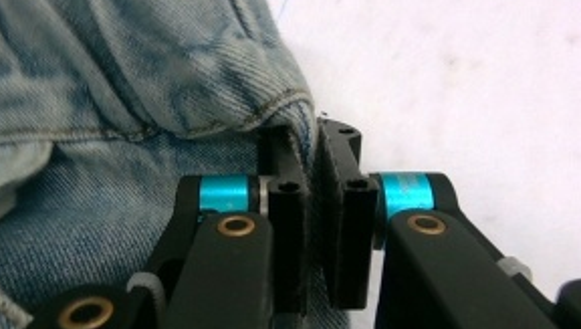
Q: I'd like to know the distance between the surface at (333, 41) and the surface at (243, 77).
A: My estimate is 5.7 cm.
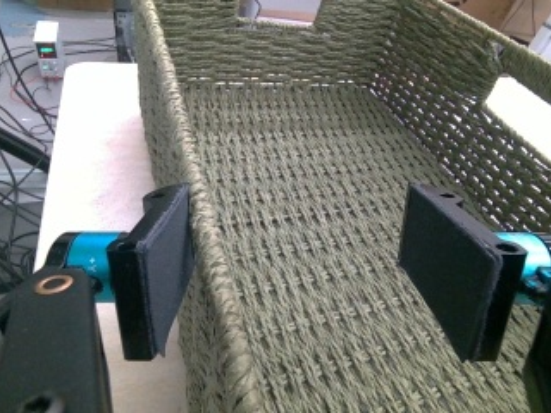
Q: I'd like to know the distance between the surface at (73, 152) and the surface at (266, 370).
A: My estimate is 24.0 cm.
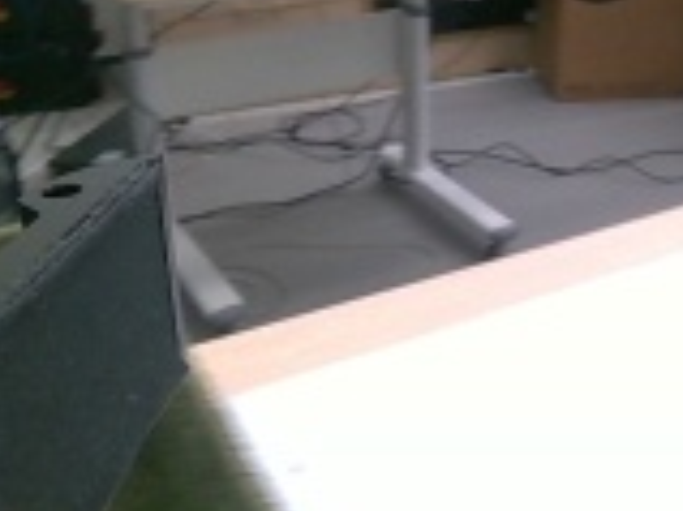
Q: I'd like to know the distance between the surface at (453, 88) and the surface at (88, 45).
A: My estimate is 105.5 cm.
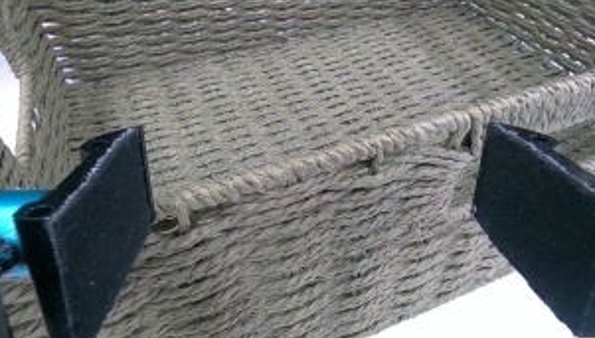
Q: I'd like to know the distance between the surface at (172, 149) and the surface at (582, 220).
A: My estimate is 24.7 cm.
